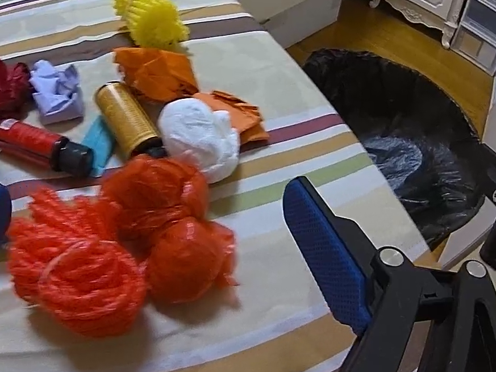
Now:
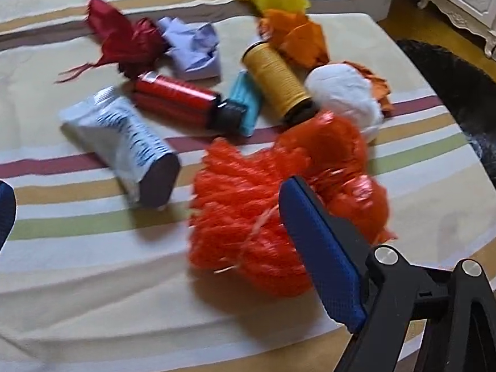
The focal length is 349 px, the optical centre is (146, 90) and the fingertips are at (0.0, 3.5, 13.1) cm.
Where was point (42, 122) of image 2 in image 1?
out of view
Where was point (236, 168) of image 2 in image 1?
[48, 214]
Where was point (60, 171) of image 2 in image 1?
out of view
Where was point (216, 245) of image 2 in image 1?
[20, 285]
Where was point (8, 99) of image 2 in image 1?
out of view
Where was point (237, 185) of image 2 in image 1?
[39, 232]
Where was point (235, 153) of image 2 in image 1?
[52, 199]
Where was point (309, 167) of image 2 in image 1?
[122, 213]
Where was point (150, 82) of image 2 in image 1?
[5, 129]
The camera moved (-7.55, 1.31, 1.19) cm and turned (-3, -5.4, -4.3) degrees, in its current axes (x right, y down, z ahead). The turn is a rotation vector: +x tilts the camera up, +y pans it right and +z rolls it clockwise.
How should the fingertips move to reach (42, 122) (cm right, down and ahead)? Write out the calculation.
Match in image 1: out of view, so can't triangulate
Depth ≈ 22.3 cm
Right of the camera ≈ -6.8 cm
Down from the camera ≈ 2.1 cm
Offset = (right, down, depth) - fingertips = (-6.8, 2.1, 22.3) - (0.0, 3.5, 13.1) = (-6.8, -1.4, 9.2) cm
Between the fingers? no
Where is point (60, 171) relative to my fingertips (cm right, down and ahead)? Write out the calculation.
Match in image 1: out of view, so can't triangulate
Depth ≈ 19.4 cm
Right of the camera ≈ -5.0 cm
Down from the camera ≈ 4.7 cm
Offset = (right, down, depth) - fingertips = (-5.0, 4.7, 19.4) - (0.0, 3.5, 13.1) = (-5.0, 1.2, 6.3) cm
Between the fingers? no
